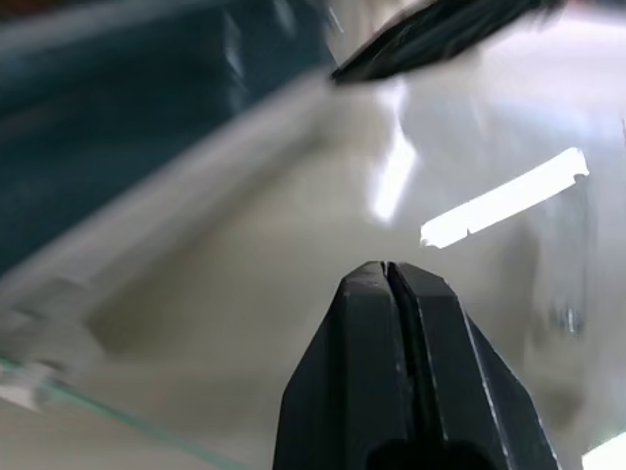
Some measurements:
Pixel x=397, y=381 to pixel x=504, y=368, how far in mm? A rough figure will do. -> 16 millimetres
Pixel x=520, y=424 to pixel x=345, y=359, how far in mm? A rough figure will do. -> 22 millimetres
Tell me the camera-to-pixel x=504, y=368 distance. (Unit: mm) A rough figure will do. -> 69 millimetres
